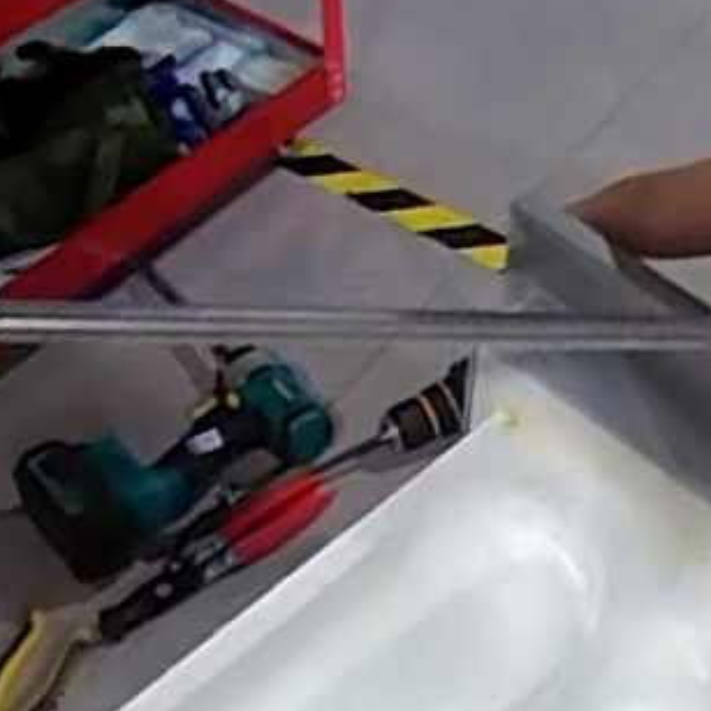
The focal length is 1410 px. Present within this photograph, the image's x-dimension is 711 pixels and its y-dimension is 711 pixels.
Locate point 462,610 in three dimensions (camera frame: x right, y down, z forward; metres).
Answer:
(0.023, 0.054, 0.304)

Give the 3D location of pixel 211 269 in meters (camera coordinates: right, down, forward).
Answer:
(-0.159, -0.095, 1.552)

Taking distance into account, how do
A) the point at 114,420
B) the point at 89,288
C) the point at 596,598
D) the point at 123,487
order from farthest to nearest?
the point at 89,288 → the point at 114,420 → the point at 123,487 → the point at 596,598

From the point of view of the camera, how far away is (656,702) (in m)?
0.301

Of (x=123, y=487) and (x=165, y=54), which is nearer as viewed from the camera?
(x=123, y=487)

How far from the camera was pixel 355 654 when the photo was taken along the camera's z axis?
0.301m

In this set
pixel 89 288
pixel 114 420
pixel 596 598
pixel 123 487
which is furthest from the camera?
pixel 89 288

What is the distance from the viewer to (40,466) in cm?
114.6

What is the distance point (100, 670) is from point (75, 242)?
20.16 inches

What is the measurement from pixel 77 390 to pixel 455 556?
1134 millimetres

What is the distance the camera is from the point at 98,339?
1.400 m

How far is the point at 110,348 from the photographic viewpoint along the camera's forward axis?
1.413 m

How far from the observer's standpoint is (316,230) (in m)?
1.572

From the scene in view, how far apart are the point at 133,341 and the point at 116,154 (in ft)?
0.637

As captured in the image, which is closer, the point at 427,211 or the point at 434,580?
the point at 434,580

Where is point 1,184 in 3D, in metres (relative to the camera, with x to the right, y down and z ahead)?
(-0.351, -0.170, 1.387)

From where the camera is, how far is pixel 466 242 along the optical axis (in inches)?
61.33

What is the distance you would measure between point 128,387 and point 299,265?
250 mm

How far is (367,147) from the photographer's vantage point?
1.798 metres

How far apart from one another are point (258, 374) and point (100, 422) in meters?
0.199

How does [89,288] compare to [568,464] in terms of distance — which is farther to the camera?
[89,288]

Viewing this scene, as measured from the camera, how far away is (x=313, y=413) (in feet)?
4.071

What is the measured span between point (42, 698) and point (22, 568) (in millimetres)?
130
